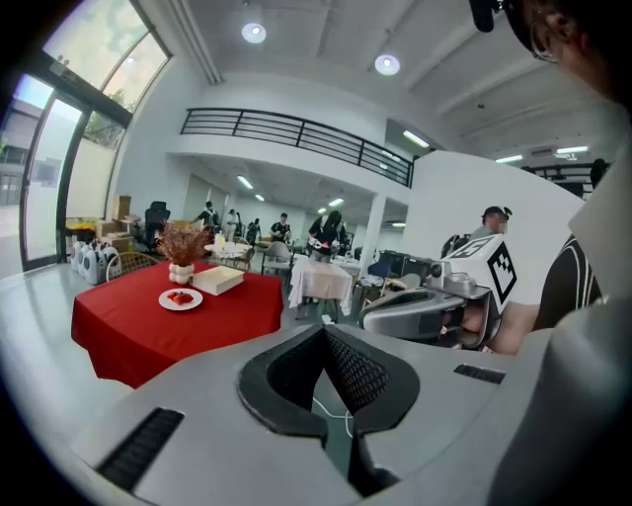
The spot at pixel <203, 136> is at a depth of two hundred thirty-seven centimetres.
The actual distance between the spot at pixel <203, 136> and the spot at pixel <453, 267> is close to four hundred forty-three centimetres.
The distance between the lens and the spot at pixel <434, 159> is two hundred eighty centimetres.
